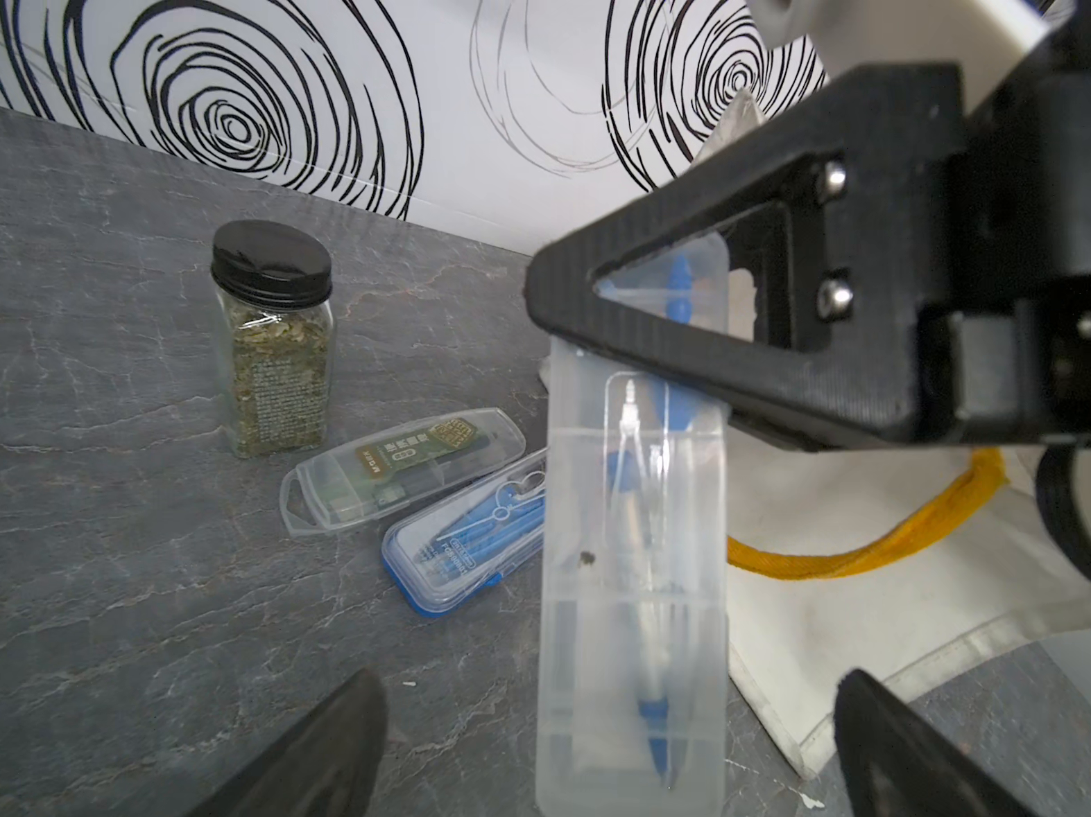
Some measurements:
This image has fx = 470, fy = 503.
When adding a border on one side to centre the herb jar, which side gets the border, left or right?
(a) left
(b) right
a

Suppose the image is mirrored so that its top and bottom trade places. Is the herb jar then on the right or left side?
(a) right
(b) left
b

